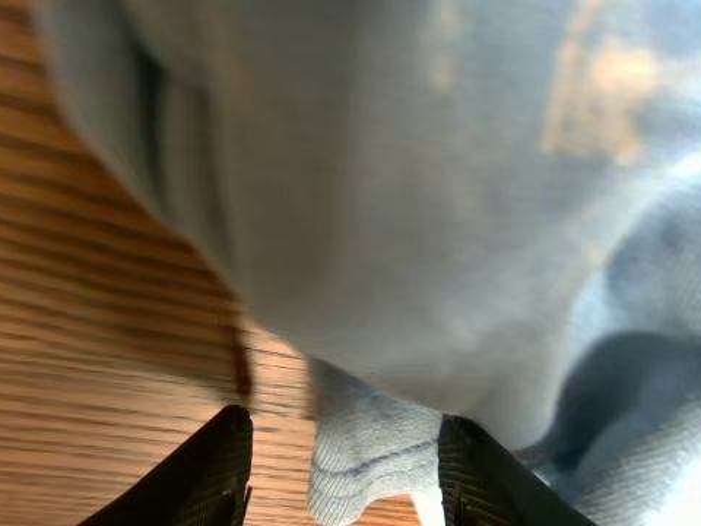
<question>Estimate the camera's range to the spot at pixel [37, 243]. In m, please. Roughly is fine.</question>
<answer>0.08 m.</answer>
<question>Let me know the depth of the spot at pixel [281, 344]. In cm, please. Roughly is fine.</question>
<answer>10 cm.</answer>
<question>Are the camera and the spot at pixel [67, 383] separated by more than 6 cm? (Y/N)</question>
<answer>Y.</answer>
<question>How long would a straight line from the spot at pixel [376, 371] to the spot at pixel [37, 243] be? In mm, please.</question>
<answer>66 mm.</answer>
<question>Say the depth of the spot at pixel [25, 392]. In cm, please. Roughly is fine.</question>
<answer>9 cm.</answer>
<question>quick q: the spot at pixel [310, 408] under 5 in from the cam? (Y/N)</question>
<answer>Y.</answer>
